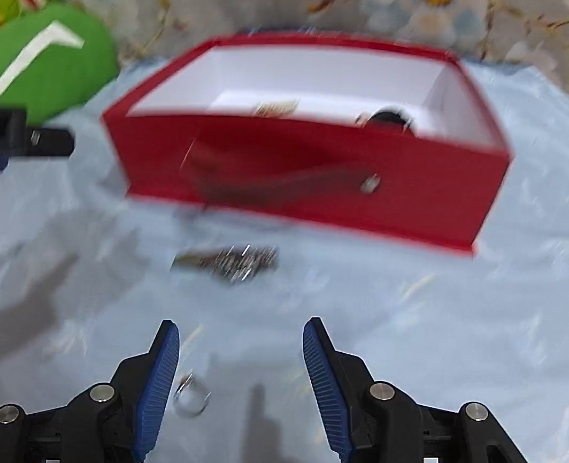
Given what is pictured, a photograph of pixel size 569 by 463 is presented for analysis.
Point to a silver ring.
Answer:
(191, 399)

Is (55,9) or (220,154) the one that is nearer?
(220,154)

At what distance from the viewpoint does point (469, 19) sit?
403 mm

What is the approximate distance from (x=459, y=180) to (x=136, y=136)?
25.2cm

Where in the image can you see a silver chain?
(233, 260)

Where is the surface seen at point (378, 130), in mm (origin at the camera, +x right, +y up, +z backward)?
(60, 63, -197)

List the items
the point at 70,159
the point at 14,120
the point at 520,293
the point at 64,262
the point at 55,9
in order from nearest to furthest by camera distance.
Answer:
the point at 14,120, the point at 520,293, the point at 64,262, the point at 70,159, the point at 55,9

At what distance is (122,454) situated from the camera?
0.056m

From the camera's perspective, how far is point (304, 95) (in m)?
0.436

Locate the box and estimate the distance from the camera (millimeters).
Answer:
(309,177), 217 millimeters

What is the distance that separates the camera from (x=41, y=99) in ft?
1.617

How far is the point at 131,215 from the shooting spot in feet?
0.931

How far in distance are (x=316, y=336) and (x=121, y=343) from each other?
0.503ft

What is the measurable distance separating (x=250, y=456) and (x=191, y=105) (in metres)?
0.386

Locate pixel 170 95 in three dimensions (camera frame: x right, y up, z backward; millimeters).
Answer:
(-127, 159, -344)

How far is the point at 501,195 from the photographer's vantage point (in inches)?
11.50

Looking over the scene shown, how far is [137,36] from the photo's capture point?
562 millimetres

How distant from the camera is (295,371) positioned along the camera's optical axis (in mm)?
182

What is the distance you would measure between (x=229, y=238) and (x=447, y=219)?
0.169m

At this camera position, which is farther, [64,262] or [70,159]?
[70,159]
